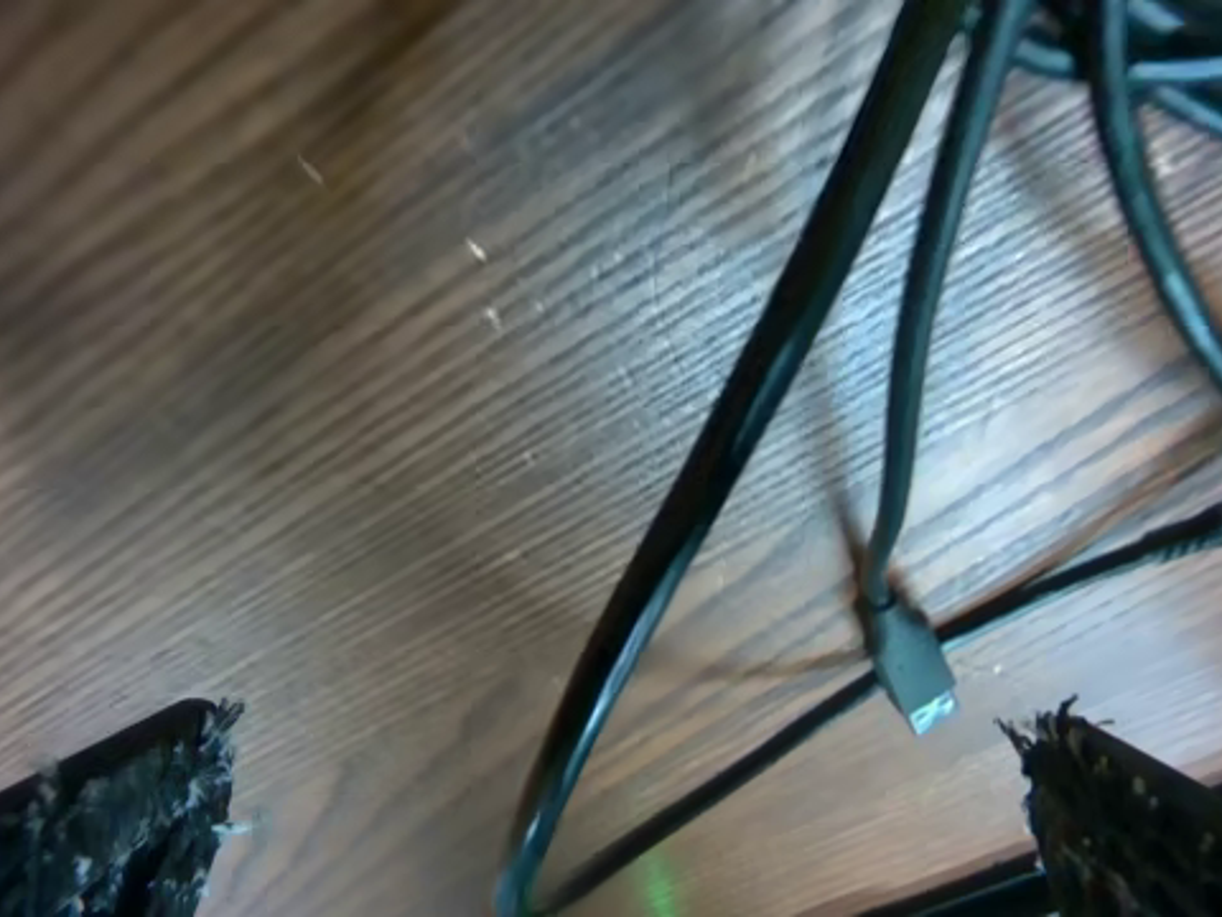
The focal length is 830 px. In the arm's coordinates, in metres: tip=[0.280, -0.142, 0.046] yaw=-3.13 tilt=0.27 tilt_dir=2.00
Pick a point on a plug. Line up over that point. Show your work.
Plug: pixel (902, 640)
Spot straight below the gripper: (601, 445)
Offset right in the image ≈ 0.062 m
Offset up in the image ≈ -0.055 m
Image right, in the arm's axes = (cos(yaw), sin(yaw)) = (cos(-3.13), sin(-3.13)) = (-1.000, -0.012)
Image up, in the arm's axes = (-sin(yaw), cos(yaw)) = (0.012, -1.000)
Move = offset right × image right + offset up × image up = 0.062 × (-1.000, -0.012) + (-0.055) × (0.012, -1.000) = (-0.063, 0.054) m
Target = tip + move = (0.280, -0.142) + (-0.063, 0.054) = (0.217, -0.088) m
Length of the move = √((-0.063)² + 0.054²) = 0.083 m
Already lined up (within 0.02 m)? 0.083 ≥ 0.02, so no
